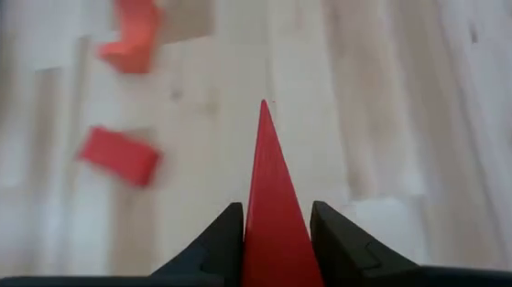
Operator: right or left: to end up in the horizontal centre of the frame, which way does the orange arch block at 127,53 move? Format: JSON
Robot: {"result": "right"}
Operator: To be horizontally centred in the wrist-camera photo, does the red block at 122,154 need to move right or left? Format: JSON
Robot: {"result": "right"}
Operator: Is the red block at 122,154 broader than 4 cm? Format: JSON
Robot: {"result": false}
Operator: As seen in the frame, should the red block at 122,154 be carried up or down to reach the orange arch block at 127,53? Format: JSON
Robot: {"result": "up"}
